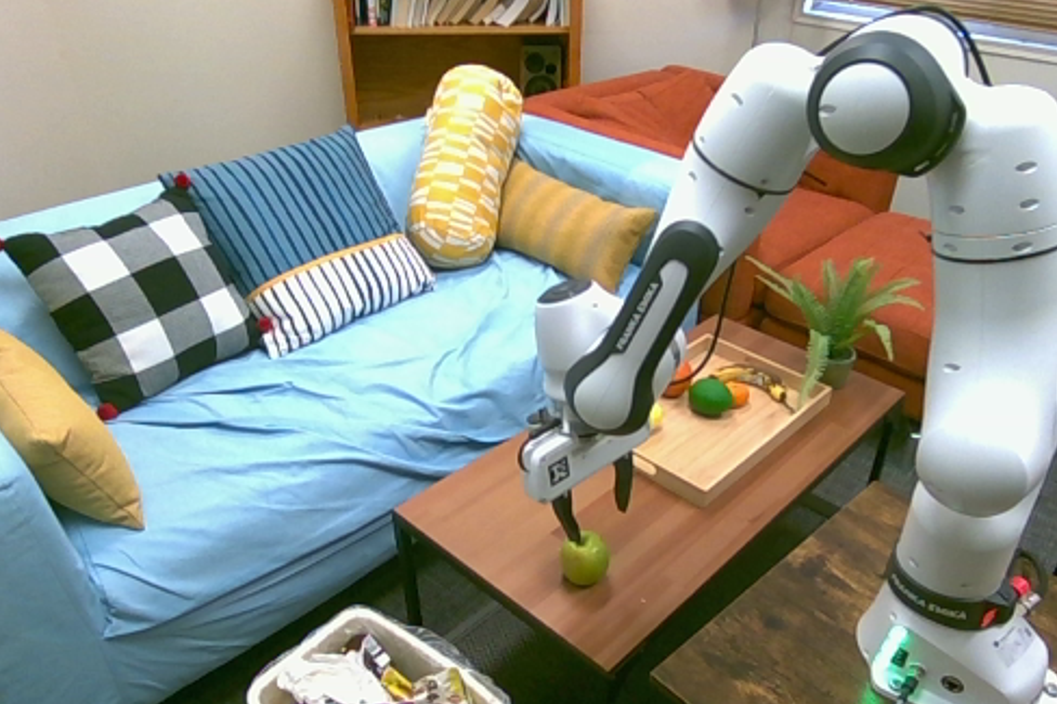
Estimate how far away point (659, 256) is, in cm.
83.2
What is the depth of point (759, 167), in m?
0.79
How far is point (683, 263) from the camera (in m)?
0.82
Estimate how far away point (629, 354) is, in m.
0.88
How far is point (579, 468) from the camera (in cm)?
109.3
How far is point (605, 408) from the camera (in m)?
0.91
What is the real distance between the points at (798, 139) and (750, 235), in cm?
9.9
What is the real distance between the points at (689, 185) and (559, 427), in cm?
35.9
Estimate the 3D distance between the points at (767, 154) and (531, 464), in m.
0.46
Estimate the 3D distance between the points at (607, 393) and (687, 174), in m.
0.23
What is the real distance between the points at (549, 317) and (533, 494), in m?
0.23
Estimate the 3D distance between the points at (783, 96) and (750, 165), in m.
0.07
